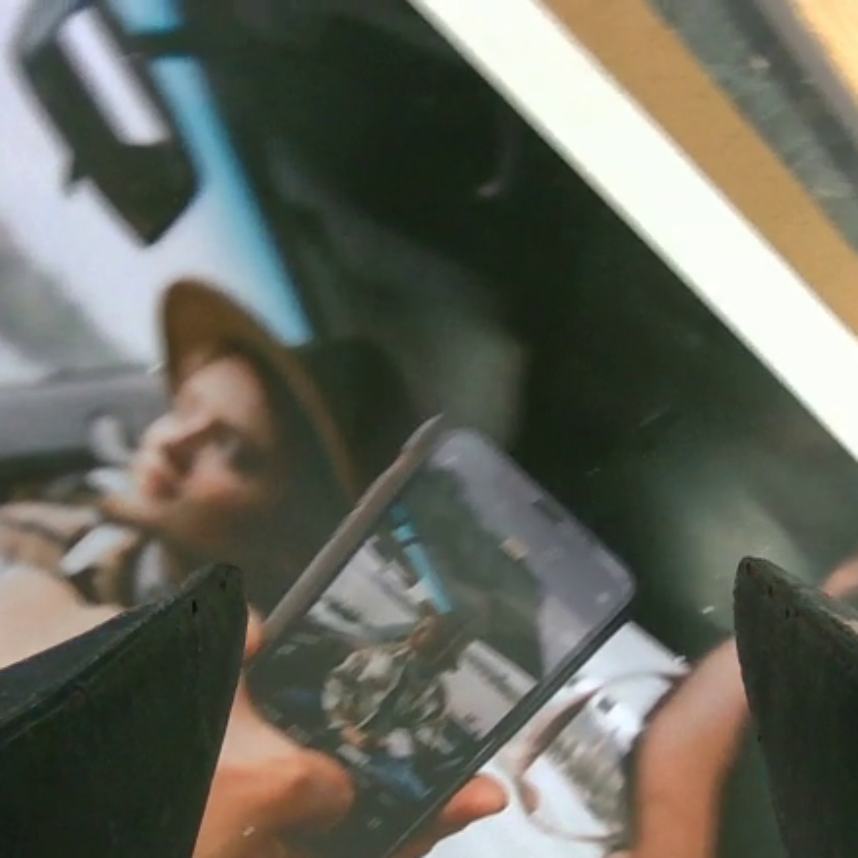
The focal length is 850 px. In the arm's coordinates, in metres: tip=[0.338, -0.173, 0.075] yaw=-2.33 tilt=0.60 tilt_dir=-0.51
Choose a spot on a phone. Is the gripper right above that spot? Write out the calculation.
Phone: pixel (462, 593)
Going straight down, the gripper lands at: (528, 478)
Offset right in the picture ≈ -0.017 m
Offset up in the picture ≈ -0.033 m
Picture right, in the arm's axes = (cos(yaw), sin(yaw)) = (cos(-2.33), sin(-2.33)) = (-0.688, -0.725)
Picture up, in the arm's axes = (-sin(yaw), cos(yaw)) = (0.725, -0.688)
Move = offset right · picture right + offset up · picture up = -0.017 · (-0.688, -0.725) + (-0.033) · (0.725, -0.688) = (-0.012, 0.035) m
Target = tip + move = (0.338, -0.173) + (-0.012, 0.035) = (0.326, -0.138) m
Length of the move = √((-0.012)² + 0.035²) = 0.037 m
Lined up (within 0.02 m)? 0.037 ≥ 0.02, so no
